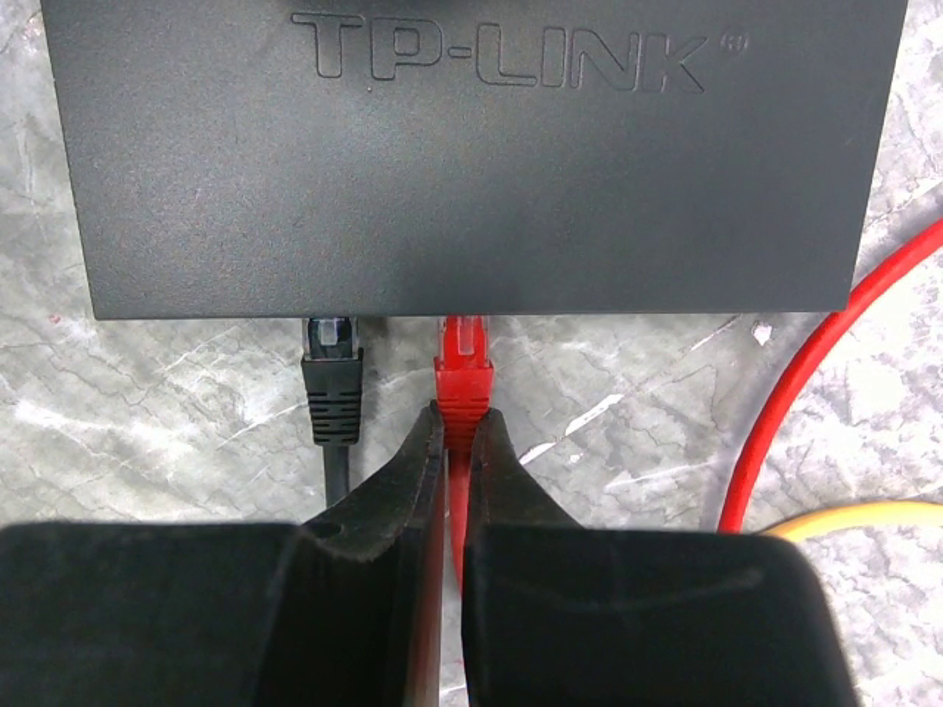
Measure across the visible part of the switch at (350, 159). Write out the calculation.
Real span: about 15.7 cm
Edges: (68, 159), (875, 159)
Span in the image = 875 - 68 = 807 px
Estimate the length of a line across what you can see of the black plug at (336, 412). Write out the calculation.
Real span: about 1.2 cm
Edges: (310, 412), (360, 412)
Span in the image = 360 - 310 = 50 px
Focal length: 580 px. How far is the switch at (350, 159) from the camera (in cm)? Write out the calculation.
Distance = focal length * real span / span in the image = 580 * 15.7 / 807 = 11.3 cm
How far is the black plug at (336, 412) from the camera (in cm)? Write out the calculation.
Distance = focal length * real span / span in the image = 580 * 1.2 / 50 = 13.9 cm
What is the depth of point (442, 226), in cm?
11.3
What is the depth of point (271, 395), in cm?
14.4
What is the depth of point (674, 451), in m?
0.164
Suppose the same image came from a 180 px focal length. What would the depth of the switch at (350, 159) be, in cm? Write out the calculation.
Distance = focal length * real span / span in the image = 180 * 15.7 / 807 = 3.5 cm
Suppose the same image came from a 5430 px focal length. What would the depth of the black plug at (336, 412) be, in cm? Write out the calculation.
Distance = focal length * real span / span in the image = 5430 * 1.2 / 50 = 130.3 cm
